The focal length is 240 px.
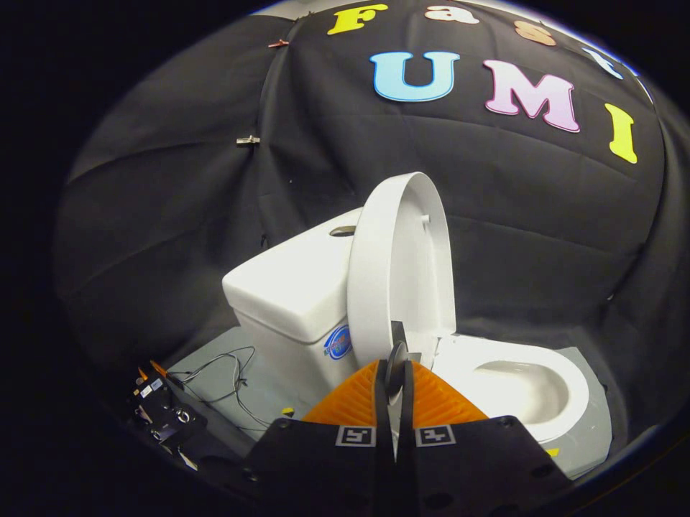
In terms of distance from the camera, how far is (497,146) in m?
0.531

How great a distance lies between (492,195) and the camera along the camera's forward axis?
0.610 metres

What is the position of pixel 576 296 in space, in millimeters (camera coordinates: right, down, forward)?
(888, 168, 572)

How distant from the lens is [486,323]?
806mm

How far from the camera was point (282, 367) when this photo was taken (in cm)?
22.6

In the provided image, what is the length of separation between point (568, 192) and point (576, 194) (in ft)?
0.120

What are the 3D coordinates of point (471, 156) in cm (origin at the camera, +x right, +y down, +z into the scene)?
(36.7, -37.4, 58.8)

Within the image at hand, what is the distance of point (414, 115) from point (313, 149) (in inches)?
15.92

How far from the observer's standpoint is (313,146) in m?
0.825

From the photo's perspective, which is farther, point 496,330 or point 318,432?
point 496,330

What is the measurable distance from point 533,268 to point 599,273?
0.319m

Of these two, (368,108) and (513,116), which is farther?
(368,108)

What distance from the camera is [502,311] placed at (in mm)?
757

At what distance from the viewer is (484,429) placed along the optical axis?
5.1 cm

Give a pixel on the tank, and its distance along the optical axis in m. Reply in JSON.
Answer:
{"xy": [290, 287], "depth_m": 0.170}

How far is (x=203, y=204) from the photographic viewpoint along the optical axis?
0.838m

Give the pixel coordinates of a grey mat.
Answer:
(592, 438)

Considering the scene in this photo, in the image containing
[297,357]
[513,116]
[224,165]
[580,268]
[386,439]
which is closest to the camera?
[386,439]

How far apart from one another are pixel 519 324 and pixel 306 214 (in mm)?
1054

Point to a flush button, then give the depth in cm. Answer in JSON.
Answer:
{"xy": [342, 230], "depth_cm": 28.5}
